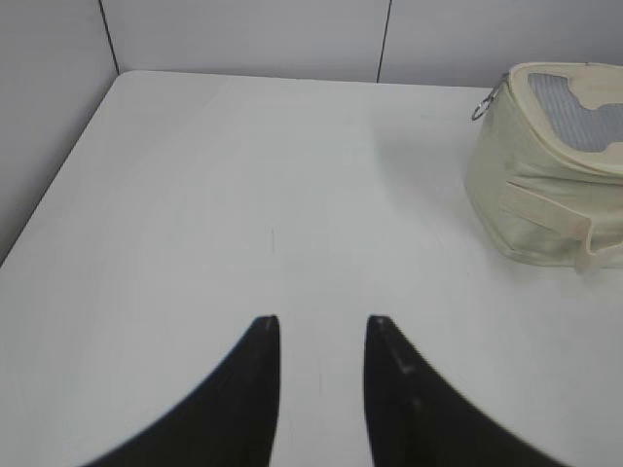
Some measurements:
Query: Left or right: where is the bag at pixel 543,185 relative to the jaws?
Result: right
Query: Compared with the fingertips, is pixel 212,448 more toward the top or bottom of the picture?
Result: bottom
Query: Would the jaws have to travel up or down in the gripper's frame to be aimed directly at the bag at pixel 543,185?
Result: down
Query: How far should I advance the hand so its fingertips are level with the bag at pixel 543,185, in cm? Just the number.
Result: 31.2
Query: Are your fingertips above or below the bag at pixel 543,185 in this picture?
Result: below
